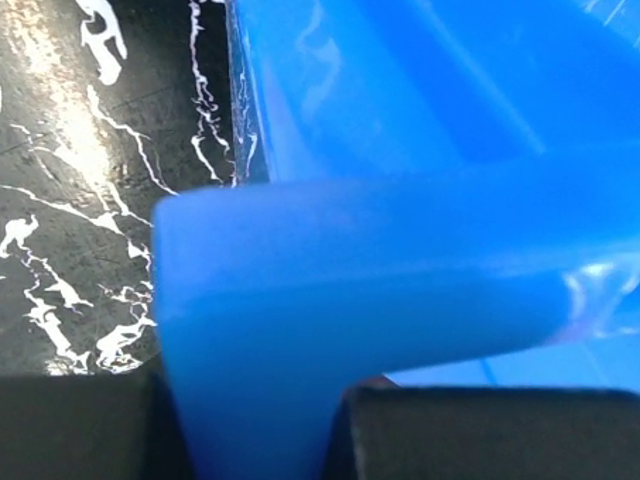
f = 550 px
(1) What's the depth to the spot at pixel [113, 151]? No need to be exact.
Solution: 21 cm.
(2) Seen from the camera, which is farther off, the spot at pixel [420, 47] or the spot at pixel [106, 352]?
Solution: The spot at pixel [106, 352].
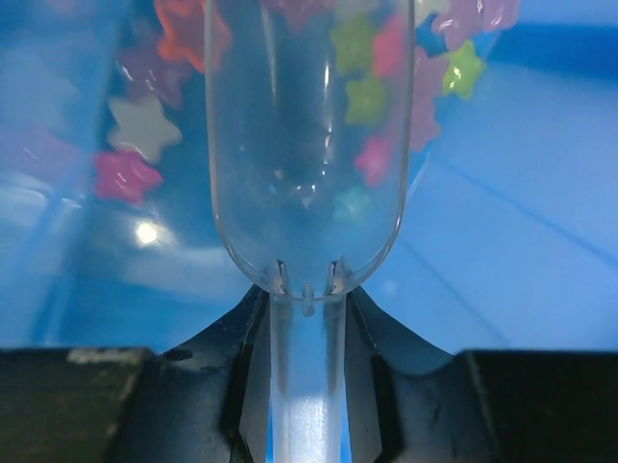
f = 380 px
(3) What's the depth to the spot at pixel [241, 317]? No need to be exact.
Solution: 10 cm.
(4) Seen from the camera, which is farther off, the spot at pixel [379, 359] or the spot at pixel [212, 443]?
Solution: The spot at pixel [379, 359].
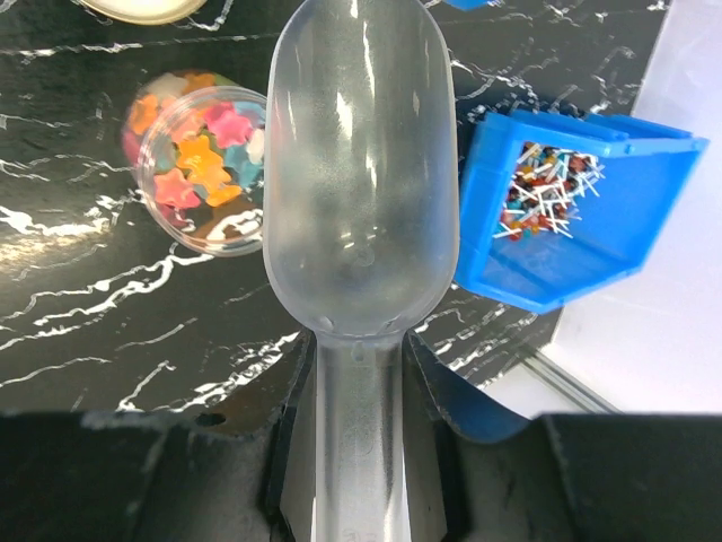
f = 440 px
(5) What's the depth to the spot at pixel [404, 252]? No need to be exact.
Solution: 12 cm.
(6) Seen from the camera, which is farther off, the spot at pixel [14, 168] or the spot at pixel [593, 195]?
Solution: The spot at pixel [593, 195].
